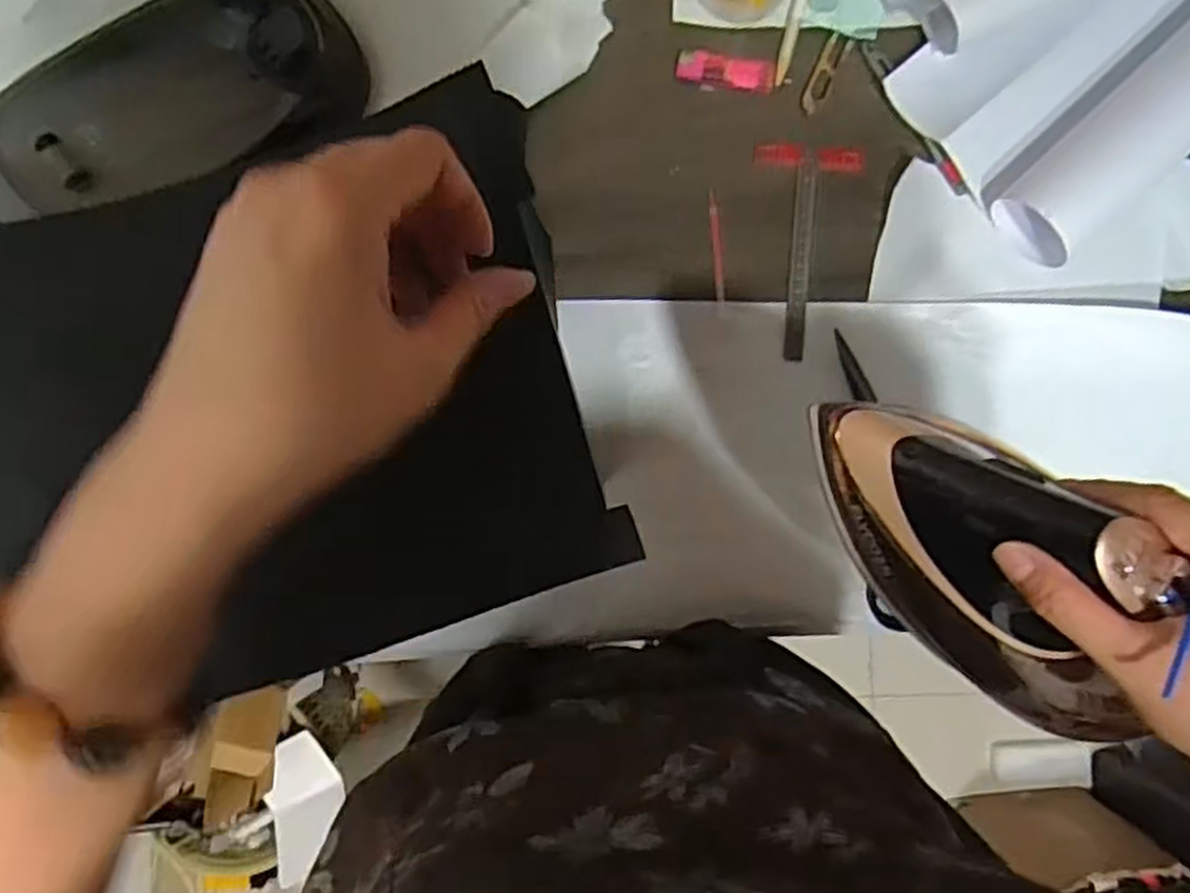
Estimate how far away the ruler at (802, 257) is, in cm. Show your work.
Edges: (810, 151), (791, 362)
Real size ≈ 16.7 cm
Apparent size = √((810 − 791)² + (362 − 151)²) = 212 px
Focal length ≈ 830 px
Distance = focal length × real size / apparent size = 830 × 16.7 / 212 = 65.4 cm
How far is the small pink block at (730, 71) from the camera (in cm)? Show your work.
Edges: (675, 63), (773, 80)
Real size ≈ 7.8 cm
Apparent size = √((773 − 675)² + (80 − 63)²) = 99 px
Distance = focal length × real size / apparent size = 830 × 7.8 / 99 = 65.4 cm
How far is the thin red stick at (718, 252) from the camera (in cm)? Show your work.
Edges: (712, 189), (721, 303)
Real size ≈ 9.0 cm
Apparent size = √((721 − 712)² + (303 − 189)²) = 114 px
Distance = focal length × real size / apparent size = 830 × 9.0 / 114 = 65.5 cm
